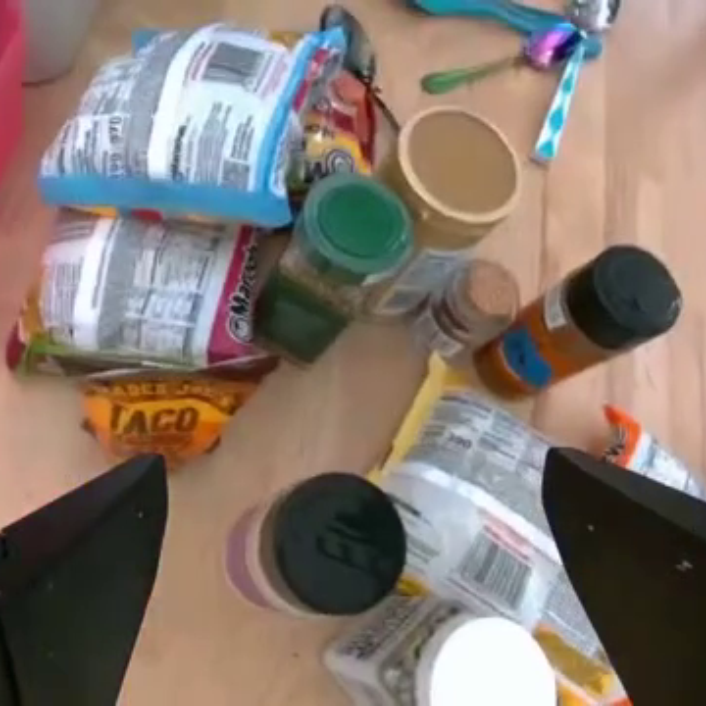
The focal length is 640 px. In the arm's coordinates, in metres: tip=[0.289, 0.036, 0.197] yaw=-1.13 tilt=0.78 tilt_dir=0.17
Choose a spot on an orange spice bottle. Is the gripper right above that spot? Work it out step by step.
Orange spice bottle: pixel (608, 310)
Where the gripper would land: (203, 567)
Gap right in the image ~ 0.152 m
Gap up in the image ~ 0.097 m
Image right, in the arm's axes = (cos(yaw), sin(yaw)) = (cos(-1.13), sin(-1.13)) = (0.427, -0.904)
Image up, in the arm's axes = (-sin(yaw), cos(yaw)) = (0.904, 0.427)
Move = gap right * image right + gap up * image up = 0.152 * (0.427, -0.904) + 0.097 * (0.904, 0.427) = (0.153, -0.096) m
Target = tip + move = (0.289, 0.036) + (0.153, -0.096) = (0.442, -0.060) m
Distance to move = sqrt(0.153**2 + (-0.096)**2) = 0.181 m
Lined up (within 0.02 m)? 0.181 >= 0.02, so no
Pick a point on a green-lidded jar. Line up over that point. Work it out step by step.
Green-lidded jar: pixel (348, 252)
Where the gripper would land: (203, 567)
Gap right in the image ~ 0.035 m
Gap up in the image ~ 0.105 m
Image right, in the arm's axes = (cos(yaw), sin(yaw)) = (cos(-1.13), sin(-1.13)) = (0.427, -0.904)
Image up, in the arm's axes = (-sin(yaw), cos(yaw)) = (0.904, 0.427)
Move = gap right * image right + gap up * image up = 0.035 * (0.427, -0.904) + 0.105 * (0.904, 0.427) = (0.110, 0.013) m
Target = tip + move = (0.289, 0.036) + (0.110, 0.013) = (0.399, 0.049) m
Distance to move = sqrt(0.110**2 + 0.013**2) = 0.111 m
Lined up before the move (within 0.02 m)? 0.111 >= 0.02, so no
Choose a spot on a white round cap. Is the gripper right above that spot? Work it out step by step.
White round cap: pixel (487, 667)
Where the gripper would land: (203, 567)
Gap right in the image ~ 0.079 m
Gap up in the image ~ -0.037 m
Image right, in the arm's axes = (cos(yaw), sin(yaw)) = (cos(-1.13), sin(-1.13)) = (0.427, -0.904)
Image up, in the arm's axes = (-sin(yaw), cos(yaw)) = (0.904, 0.427)
Move = gap right * image right + gap up * image up = 0.079 * (0.427, -0.904) + (-0.037) * (0.904, 0.427) = (0.000, -0.087) m
Target = tip + move = (0.289, 0.036) + (0.000, -0.087) = (0.289, -0.051) m
Distance to move = sqrt(0.000**2 + (-0.087)**2) = 0.087 m
Lined up (within 0.02 m)? 0.087 >= 0.02, so no
